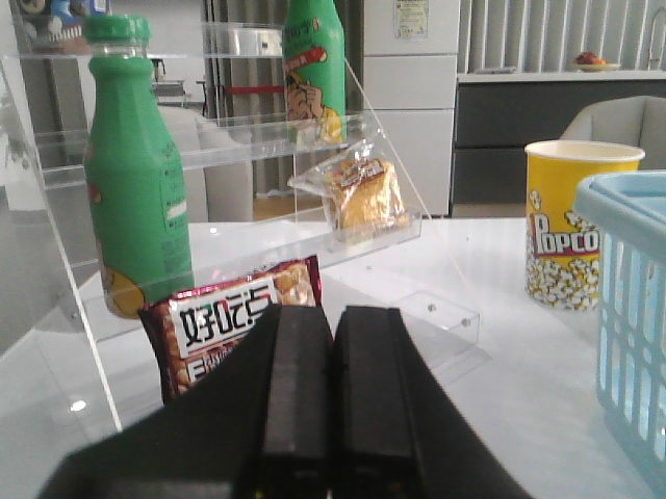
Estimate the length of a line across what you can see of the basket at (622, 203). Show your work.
Physical span ≈ 20.3 cm
Edge pixels: (620, 174), (620, 442)
Span in the image = 442 - 174 = 268 px
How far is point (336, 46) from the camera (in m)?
0.523
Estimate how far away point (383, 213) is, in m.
0.521
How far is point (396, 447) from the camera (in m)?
0.071
